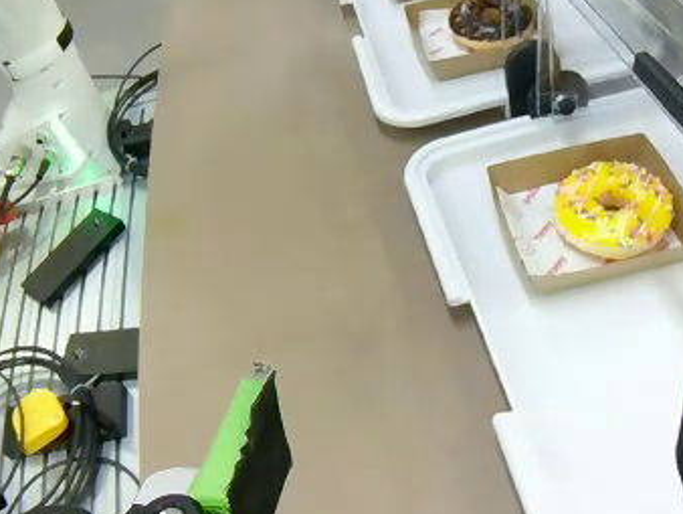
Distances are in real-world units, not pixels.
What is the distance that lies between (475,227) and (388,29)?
33.9cm

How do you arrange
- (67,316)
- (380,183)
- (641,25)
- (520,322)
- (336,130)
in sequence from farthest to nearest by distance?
(67,316) → (336,130) → (380,183) → (520,322) → (641,25)

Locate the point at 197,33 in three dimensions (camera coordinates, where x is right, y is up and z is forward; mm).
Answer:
(-202, 297, 952)

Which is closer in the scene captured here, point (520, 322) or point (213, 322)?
point (520, 322)

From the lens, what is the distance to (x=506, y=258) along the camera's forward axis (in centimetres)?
56.4

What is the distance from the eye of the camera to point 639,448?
17.04 inches

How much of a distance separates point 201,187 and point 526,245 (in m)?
0.334

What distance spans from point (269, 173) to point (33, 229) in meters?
0.454

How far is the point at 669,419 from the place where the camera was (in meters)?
0.440

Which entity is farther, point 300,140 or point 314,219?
point 300,140

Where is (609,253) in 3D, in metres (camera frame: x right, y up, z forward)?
(0.198, 0.000, 0.519)

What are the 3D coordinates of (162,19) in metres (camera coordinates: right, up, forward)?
(-0.738, 0.931, 2.786)

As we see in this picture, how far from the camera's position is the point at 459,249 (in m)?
0.579

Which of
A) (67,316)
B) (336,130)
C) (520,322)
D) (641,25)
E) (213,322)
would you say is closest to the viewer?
(641,25)

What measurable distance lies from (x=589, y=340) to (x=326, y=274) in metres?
0.222

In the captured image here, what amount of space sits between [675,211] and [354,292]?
264 millimetres

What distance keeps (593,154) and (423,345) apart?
0.721 ft

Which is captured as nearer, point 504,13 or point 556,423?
point 556,423

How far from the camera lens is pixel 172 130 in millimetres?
805

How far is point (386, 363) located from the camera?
53.7 centimetres

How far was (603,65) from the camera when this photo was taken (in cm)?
65.6

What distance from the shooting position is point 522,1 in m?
0.766

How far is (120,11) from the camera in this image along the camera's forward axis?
2.946 metres
